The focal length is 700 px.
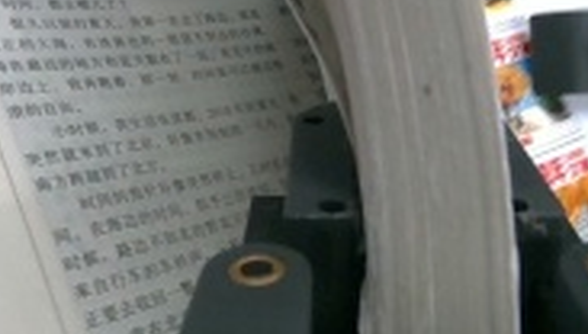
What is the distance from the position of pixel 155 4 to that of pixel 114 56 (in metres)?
0.023

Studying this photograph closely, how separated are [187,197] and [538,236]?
8.9 centimetres

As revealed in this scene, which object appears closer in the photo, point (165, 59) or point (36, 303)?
point (36, 303)

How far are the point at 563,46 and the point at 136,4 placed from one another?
4.51 inches

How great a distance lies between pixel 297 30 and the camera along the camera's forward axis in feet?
0.665

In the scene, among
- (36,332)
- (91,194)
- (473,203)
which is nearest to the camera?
(473,203)

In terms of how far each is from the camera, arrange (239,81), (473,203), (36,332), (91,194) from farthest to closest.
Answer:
(239,81) > (91,194) > (36,332) > (473,203)

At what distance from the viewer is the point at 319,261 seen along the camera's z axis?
3.22 inches

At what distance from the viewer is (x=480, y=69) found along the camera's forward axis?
6.9cm

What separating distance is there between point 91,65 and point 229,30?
0.044 m

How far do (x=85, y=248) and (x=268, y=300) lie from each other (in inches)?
2.85

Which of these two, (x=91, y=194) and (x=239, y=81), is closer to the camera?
(x=91, y=194)

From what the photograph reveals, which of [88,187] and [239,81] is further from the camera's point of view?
[239,81]

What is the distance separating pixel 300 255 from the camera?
7.7 centimetres

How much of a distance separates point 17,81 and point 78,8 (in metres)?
0.028

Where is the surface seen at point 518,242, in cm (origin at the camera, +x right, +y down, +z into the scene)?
(2.5, 0.8, 7.7)

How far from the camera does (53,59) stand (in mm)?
150

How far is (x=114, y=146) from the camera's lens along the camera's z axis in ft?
0.487

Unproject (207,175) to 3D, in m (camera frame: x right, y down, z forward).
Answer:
(-0.019, 0.002, 0.157)

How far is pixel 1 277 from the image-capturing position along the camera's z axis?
0.401ft

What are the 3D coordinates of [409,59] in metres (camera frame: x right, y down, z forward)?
(0.012, -0.011, 0.071)

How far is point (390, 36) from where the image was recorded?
0.071m

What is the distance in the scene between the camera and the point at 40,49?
0.149 m
